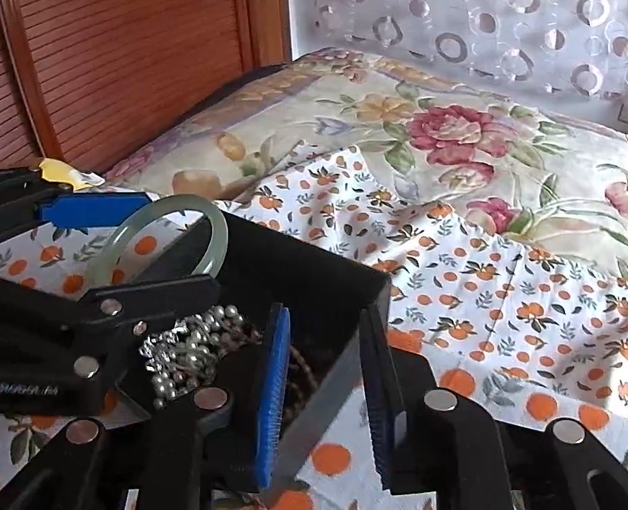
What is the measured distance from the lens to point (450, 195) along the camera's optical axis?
790 mm

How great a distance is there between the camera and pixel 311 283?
0.241 m

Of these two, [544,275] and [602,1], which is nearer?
[544,275]

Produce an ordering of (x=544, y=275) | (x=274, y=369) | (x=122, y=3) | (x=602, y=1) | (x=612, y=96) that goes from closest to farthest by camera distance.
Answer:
(x=274, y=369) < (x=544, y=275) < (x=122, y=3) < (x=602, y=1) < (x=612, y=96)

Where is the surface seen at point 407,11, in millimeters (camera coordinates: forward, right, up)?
(1713, 438, 1139)

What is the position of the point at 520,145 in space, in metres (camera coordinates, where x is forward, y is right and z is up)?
(0.898, 0.495, 0.254)

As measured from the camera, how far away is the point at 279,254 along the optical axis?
0.811ft

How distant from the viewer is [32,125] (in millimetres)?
723

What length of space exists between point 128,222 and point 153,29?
36.33 inches

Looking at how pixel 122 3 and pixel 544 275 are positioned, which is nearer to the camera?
pixel 544 275

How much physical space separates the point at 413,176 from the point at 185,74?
2.225ft

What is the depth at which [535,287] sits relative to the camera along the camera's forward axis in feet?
1.944

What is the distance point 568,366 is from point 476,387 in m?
0.350

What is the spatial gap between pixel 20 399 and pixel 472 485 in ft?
0.378

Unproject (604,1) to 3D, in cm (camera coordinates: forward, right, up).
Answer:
(118.0, 119.0, 100.1)

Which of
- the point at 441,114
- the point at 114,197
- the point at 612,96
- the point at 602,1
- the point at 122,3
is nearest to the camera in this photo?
the point at 114,197

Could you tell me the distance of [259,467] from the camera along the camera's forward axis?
0.228 ft

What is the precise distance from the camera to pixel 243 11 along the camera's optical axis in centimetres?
111.2

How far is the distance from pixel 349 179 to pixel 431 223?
0.204 m

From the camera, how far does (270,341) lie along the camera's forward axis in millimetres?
101

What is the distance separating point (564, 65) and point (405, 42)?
2.559 ft

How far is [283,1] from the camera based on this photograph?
1945 mm

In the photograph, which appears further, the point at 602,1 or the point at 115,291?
the point at 602,1
